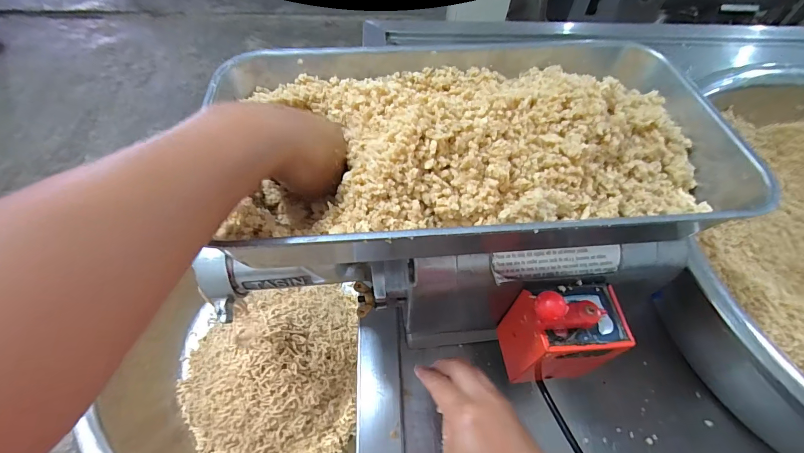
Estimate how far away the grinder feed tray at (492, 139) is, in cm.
27.9
